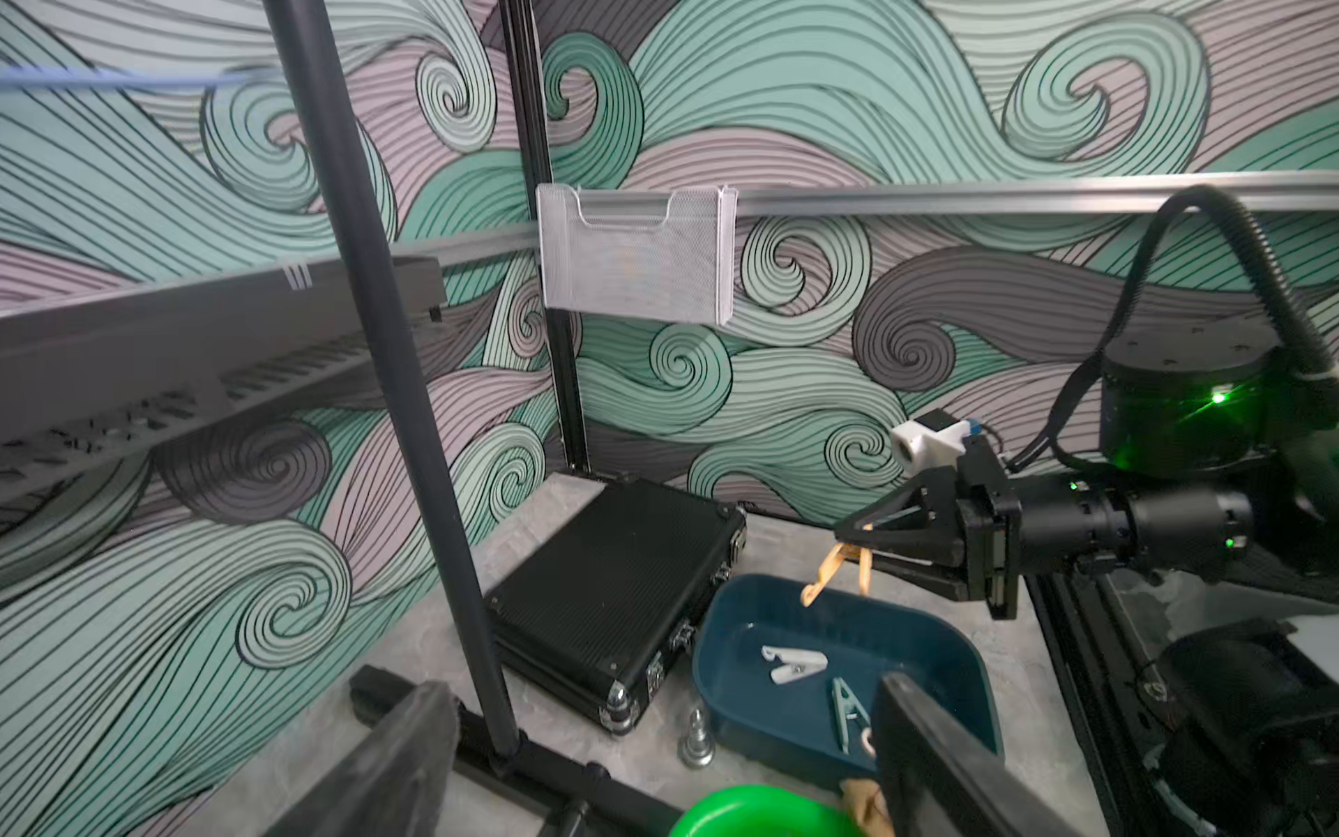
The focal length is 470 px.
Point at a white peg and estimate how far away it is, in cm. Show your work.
Pixel: (793, 664)
Edges: (767, 664), (825, 670)
Size in the image = sqrt((825 - 767)^2 + (670 - 664)^2) = 58 px
Real size ≈ 5.8 cm
Distance from the camera = focal length * real size / size in the image = 470 * 5.8 / 58 = 47.0 cm
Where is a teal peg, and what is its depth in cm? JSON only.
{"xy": [849, 713], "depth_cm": 43.8}
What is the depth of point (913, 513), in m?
0.326
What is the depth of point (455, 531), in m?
0.299
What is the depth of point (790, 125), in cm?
56.2
